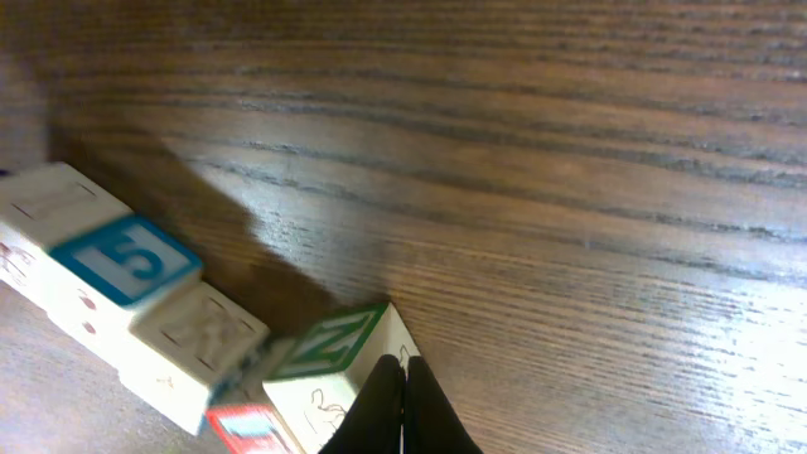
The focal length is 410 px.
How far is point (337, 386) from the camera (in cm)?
9.6
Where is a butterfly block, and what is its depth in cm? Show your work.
Location: (312, 385)
Opposite edges: (284, 419), (396, 310)
Apparent size = √((396 − 284)² + (419 − 310)²) = 156 px
True size ≈ 4.1 cm
Distance from the camera = focal length × true size / apparent size = 410 × 4.1 / 156 = 10.8 cm
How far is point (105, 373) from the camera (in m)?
0.201
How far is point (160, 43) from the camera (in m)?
0.109
